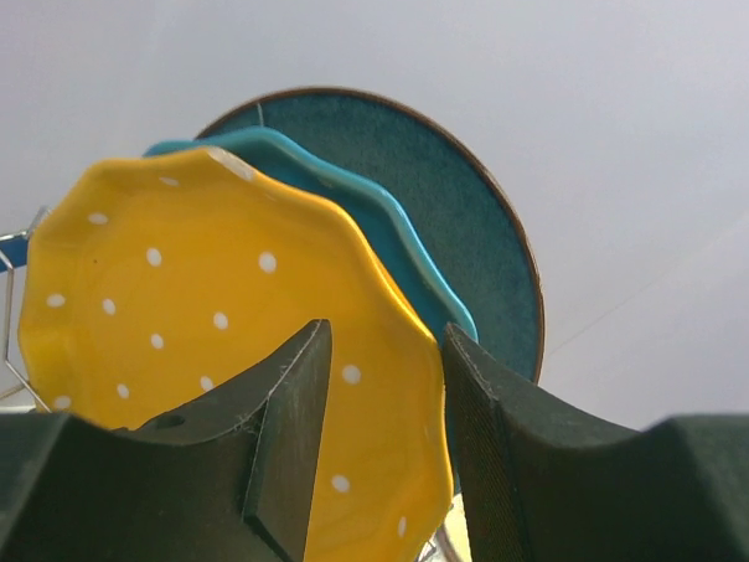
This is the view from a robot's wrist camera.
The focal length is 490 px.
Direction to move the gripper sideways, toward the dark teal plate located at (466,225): right.
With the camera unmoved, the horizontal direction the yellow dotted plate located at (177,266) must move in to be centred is right.
